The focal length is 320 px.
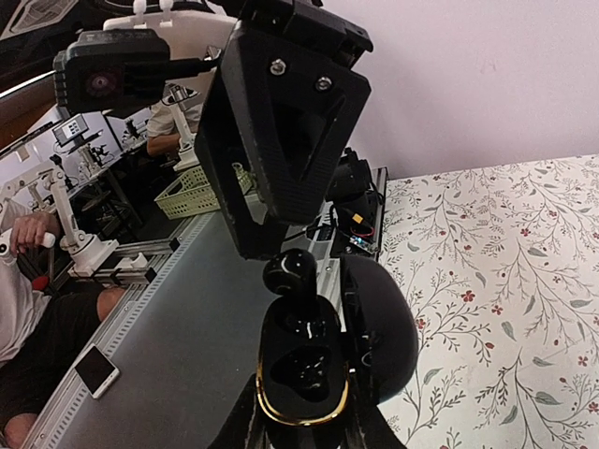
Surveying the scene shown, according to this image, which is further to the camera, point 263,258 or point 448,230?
point 448,230

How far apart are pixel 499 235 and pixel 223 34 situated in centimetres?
48.0

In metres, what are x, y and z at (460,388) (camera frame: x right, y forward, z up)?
(0.172, 0.283, -0.179)

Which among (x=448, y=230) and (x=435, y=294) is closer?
(x=435, y=294)

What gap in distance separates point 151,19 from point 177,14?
0.01 meters

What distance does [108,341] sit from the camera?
0.55m

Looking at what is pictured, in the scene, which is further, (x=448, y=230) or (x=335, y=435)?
(x=448, y=230)

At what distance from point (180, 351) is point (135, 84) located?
458 millimetres

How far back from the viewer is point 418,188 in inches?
24.81

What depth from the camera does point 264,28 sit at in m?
0.12

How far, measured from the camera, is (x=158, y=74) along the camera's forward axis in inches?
4.91

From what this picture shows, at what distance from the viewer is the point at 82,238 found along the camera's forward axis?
2.681 ft

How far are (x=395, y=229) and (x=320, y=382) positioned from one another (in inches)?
19.80

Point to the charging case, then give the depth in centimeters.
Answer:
(314, 374), 7.7 centimeters

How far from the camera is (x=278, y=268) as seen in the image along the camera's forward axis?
9.9 cm

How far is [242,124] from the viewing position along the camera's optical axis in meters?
0.11

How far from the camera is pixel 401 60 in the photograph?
1.923 ft

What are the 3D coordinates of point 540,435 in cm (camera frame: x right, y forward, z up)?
(23.3, 19.9, -20.6)
